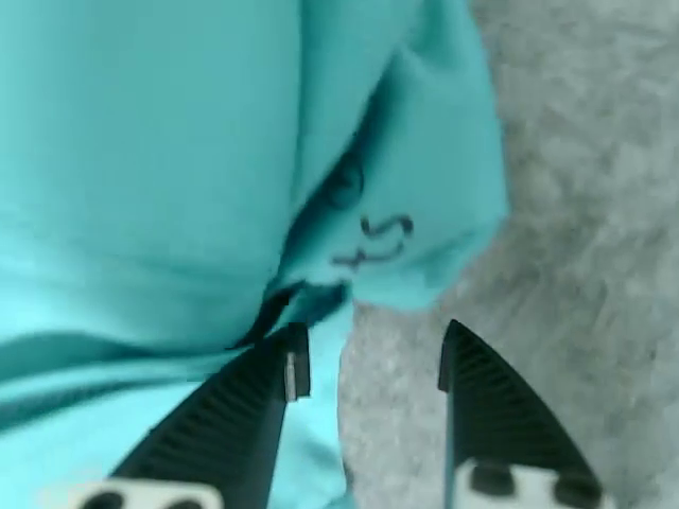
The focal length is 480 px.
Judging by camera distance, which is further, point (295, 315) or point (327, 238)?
point (295, 315)

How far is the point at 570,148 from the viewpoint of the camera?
0.14 m

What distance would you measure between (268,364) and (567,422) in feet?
0.43

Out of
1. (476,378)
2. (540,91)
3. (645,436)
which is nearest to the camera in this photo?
(476,378)

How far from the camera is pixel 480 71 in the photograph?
0.361ft

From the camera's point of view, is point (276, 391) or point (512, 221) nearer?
point (276, 391)

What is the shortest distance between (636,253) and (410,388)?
86 mm

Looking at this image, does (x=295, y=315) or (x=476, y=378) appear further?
(x=295, y=315)

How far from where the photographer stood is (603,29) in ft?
0.41

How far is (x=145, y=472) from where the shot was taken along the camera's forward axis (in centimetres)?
8.0

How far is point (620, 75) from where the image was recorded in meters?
0.13

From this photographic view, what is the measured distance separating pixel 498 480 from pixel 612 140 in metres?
0.11

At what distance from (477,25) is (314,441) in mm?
147

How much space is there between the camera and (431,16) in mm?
102

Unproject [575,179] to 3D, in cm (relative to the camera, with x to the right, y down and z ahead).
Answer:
(7.0, -2.2, 14.2)

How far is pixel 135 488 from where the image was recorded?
0.238 feet

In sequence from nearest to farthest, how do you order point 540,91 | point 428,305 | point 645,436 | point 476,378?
point 476,378 < point 540,91 < point 428,305 < point 645,436

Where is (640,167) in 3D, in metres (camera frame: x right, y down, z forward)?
(0.089, -0.026, 0.141)

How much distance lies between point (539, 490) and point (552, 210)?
9.4cm

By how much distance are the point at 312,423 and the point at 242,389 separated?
0.08 m

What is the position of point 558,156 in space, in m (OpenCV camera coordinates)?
(0.064, -0.028, 0.138)

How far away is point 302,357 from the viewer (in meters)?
0.12

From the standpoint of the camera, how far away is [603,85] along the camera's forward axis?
13.0 centimetres
